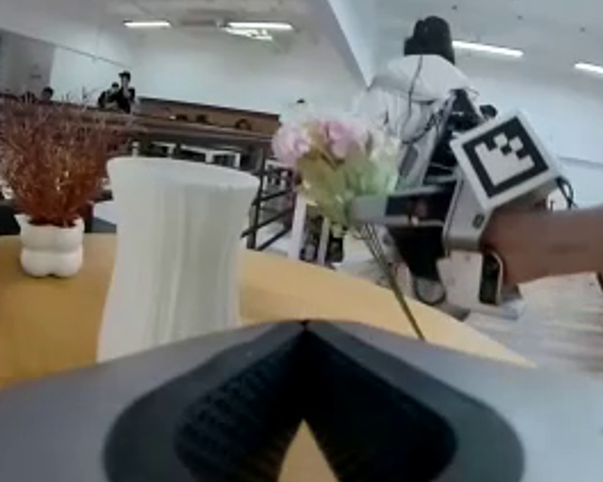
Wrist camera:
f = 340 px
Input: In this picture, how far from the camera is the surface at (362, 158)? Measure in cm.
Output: 34.1 cm.
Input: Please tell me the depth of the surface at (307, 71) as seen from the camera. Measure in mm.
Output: 5171 mm.
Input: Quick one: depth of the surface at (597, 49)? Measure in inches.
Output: 160.4 in.
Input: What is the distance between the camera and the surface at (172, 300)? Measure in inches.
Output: 6.3 in.
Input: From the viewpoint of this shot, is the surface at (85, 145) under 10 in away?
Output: No.
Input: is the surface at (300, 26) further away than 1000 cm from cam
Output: No.
